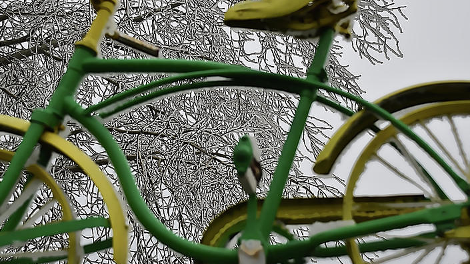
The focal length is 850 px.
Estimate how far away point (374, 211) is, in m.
1.701
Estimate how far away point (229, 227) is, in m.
1.824
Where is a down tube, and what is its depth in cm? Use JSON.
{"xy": [139, 201], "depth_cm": 169.5}
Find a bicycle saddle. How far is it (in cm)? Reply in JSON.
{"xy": [303, 6], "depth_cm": 169.9}
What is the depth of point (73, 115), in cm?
180.6
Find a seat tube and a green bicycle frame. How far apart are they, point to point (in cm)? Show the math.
Seat tube: at (295, 135), depth ~ 170.8 cm
Green bicycle frame: at (125, 174), depth ~ 171.7 cm
Offset in the image plane ~ 34.9 cm
Depth offset = 171.7 - 170.8 = 0.9 cm
Distance = sqrt(offset in the image plane**2 + depth offset**2) = sqrt(34.9**2 + 0.9**2) = 34.9 cm
